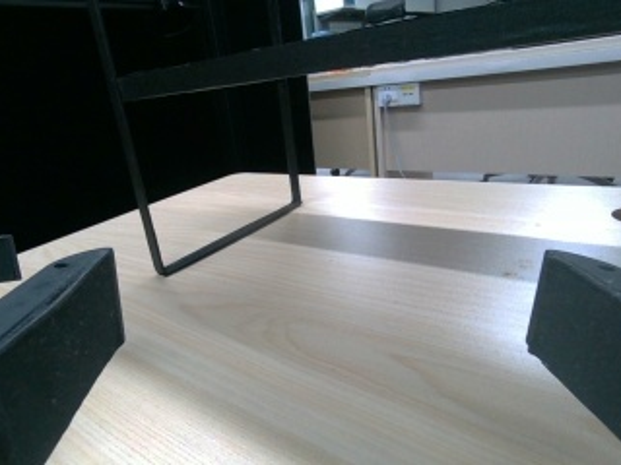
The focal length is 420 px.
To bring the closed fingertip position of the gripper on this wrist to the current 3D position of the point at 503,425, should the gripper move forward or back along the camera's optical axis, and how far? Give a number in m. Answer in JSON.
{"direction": "forward", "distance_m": 0.102}

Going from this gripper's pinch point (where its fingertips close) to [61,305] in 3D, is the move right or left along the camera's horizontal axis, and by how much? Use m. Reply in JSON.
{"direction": "left", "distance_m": 0.045}

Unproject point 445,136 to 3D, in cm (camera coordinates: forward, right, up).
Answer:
(177.9, 55.4, 39.7)

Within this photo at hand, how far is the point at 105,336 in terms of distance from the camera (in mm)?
86

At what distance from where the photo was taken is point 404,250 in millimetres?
416

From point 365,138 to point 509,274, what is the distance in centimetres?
159.3

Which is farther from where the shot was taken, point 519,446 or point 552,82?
point 552,82

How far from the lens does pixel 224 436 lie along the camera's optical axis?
0.222m

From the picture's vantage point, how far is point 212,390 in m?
0.257

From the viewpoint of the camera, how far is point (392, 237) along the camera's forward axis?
44.9 centimetres

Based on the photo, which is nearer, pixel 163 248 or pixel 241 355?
pixel 241 355

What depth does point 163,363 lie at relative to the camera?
0.286 m

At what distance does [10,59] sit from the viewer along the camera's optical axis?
1108 mm

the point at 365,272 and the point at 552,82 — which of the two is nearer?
the point at 365,272

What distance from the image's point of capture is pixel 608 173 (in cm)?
152.2

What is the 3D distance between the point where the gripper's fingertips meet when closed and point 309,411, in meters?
0.152

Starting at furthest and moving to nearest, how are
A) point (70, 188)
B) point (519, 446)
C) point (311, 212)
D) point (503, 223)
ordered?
point (70, 188), point (311, 212), point (503, 223), point (519, 446)

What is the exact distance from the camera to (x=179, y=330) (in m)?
0.324

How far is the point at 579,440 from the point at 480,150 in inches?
66.07

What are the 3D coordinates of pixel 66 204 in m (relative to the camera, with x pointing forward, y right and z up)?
(1.266, -0.760, 0.088)

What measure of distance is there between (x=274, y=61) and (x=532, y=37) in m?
0.165

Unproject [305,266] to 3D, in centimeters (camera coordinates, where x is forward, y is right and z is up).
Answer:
(40.6, -0.5, -3.3)

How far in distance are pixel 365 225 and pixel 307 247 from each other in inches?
3.22

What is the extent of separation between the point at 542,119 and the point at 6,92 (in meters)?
1.738

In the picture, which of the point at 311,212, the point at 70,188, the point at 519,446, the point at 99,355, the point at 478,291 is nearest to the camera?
the point at 99,355

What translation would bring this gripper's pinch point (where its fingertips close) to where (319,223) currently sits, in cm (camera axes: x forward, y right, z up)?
(40.0, 0.8, 1.7)

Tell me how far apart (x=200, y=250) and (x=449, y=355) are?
28.5cm
